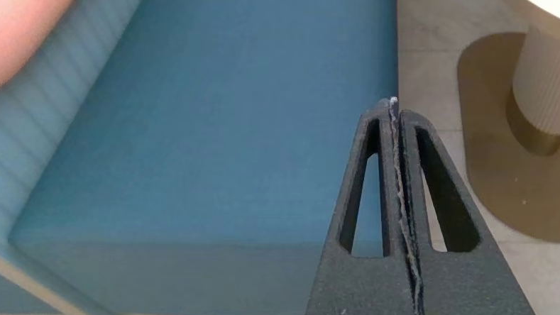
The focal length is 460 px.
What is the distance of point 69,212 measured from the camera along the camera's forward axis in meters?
0.67

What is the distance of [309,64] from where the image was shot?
0.77 meters

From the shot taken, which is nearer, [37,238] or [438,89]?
[37,238]

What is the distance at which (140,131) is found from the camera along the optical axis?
74.2cm

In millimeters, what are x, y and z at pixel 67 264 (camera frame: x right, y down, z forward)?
(-307, 155, 732)

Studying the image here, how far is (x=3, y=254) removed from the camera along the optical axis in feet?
2.25

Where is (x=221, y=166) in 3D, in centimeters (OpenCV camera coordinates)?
(-8.1, 1.2, 67.4)

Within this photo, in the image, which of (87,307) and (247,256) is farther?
(87,307)

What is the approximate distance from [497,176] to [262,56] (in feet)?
2.26

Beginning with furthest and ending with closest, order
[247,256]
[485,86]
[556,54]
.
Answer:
[485,86], [556,54], [247,256]

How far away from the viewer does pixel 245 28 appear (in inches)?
33.66

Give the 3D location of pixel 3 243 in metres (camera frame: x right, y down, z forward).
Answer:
(-0.367, 0.115, 0.683)

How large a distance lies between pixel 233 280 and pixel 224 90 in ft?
0.98

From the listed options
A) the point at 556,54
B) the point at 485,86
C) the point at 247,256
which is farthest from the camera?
the point at 485,86

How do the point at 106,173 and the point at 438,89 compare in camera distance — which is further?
the point at 438,89

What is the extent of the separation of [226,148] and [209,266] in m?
0.17

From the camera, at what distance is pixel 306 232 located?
59.3 cm

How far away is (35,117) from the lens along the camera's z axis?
718 millimetres

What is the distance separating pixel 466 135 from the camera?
3.909ft

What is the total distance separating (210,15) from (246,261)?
1.611 feet

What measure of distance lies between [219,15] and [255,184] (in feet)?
1.32

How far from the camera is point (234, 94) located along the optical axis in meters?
0.75

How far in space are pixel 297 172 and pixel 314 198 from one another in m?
0.05
